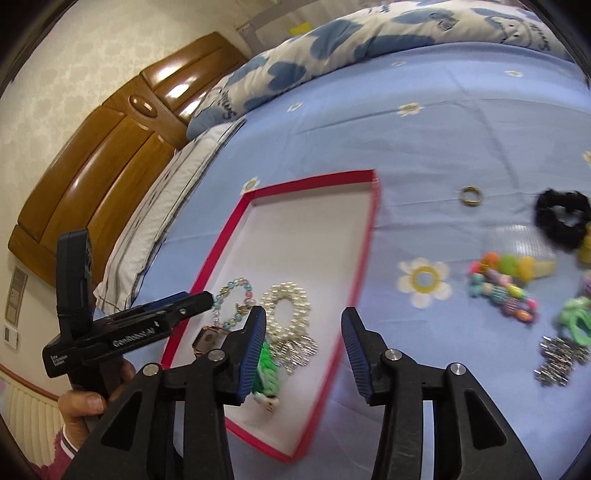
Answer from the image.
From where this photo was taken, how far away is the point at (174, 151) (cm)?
89.3 cm
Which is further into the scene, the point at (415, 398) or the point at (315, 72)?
the point at (315, 72)
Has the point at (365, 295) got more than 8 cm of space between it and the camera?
yes
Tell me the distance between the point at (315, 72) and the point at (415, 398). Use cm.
86.4 cm
